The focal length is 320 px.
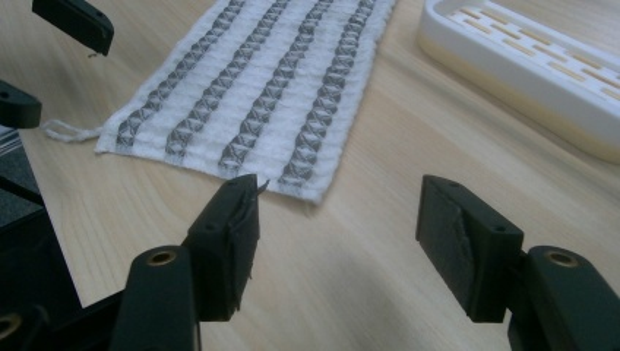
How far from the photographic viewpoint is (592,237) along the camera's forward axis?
0.465 feet

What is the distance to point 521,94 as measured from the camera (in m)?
0.179

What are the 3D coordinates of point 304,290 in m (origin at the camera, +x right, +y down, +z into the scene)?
(-0.002, 0.048, 0.133)

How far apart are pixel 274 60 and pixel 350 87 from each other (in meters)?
0.056

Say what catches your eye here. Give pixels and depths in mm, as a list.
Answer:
- towel [278,81]: 199 mm

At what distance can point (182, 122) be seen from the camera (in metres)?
0.182

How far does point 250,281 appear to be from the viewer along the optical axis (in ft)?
0.444

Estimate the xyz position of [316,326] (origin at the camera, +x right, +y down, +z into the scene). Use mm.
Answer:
(3, 59, 125)

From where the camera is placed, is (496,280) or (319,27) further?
(319,27)

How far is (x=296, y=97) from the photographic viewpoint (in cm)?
19.2

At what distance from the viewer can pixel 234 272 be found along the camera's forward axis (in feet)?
0.238

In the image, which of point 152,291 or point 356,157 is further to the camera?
point 356,157

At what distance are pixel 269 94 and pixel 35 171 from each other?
135 mm

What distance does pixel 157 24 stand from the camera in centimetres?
24.6

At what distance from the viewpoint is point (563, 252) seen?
66 mm

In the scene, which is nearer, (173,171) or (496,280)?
(496,280)

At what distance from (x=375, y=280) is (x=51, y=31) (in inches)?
11.67

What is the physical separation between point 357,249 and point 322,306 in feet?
0.095
